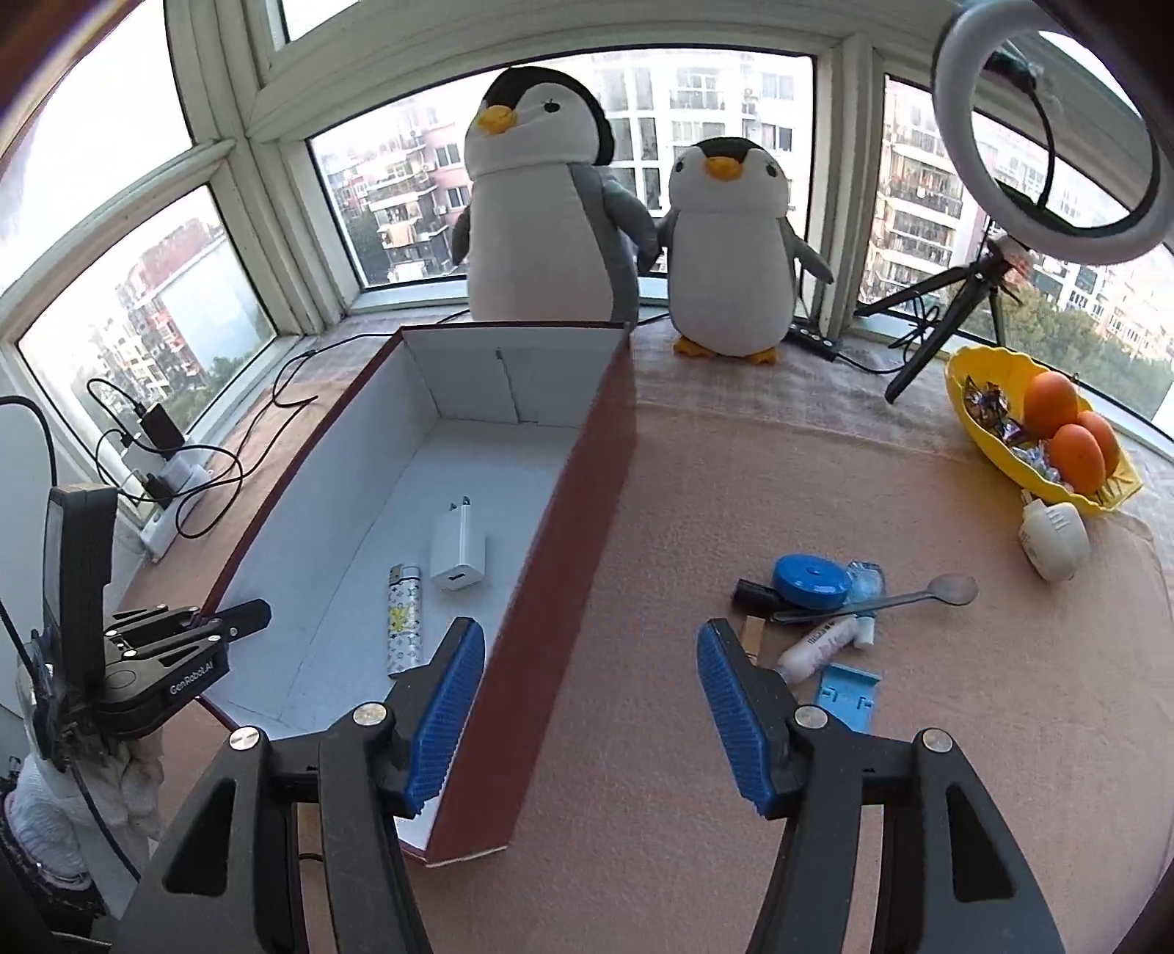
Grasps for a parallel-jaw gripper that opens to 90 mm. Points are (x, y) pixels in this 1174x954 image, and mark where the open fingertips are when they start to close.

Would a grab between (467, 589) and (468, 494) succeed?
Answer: No

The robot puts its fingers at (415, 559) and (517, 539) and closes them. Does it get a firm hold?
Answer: Yes

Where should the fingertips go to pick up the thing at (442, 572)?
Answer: [[426, 559], [503, 545]]

